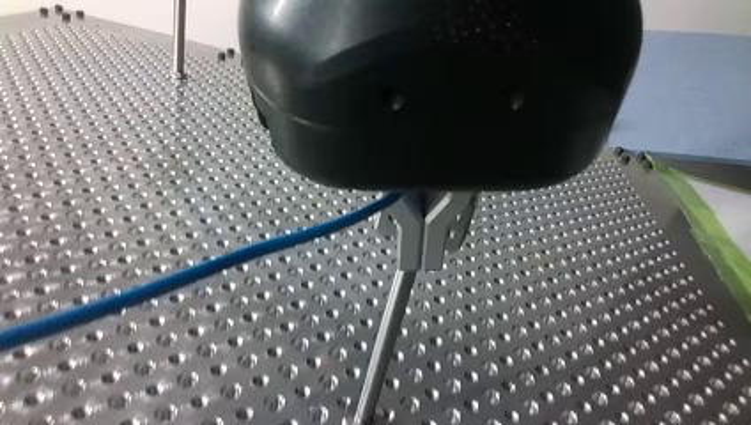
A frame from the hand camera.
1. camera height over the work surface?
around 19.1cm
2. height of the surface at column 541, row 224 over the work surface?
around 0.0cm
